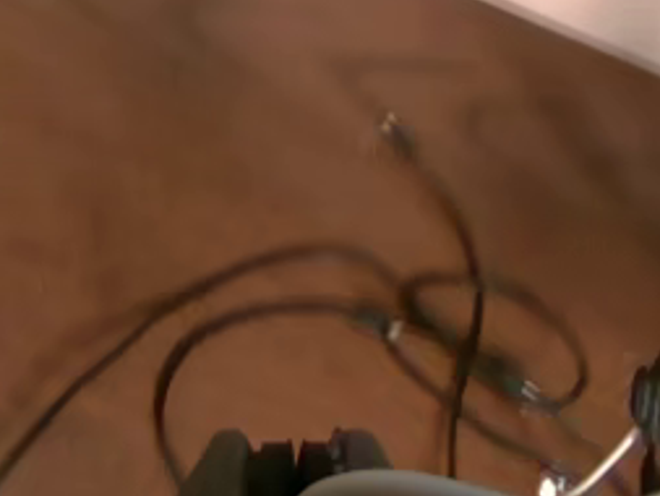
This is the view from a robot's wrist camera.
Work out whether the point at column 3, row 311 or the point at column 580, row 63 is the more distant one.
the point at column 580, row 63
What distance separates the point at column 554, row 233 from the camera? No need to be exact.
573 mm
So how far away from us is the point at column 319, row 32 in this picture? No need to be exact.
541 mm
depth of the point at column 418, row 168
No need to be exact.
543 mm
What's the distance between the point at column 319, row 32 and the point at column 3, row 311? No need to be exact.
263 mm
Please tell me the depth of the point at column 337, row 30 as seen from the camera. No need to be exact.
548 mm
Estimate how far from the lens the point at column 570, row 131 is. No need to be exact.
607 mm
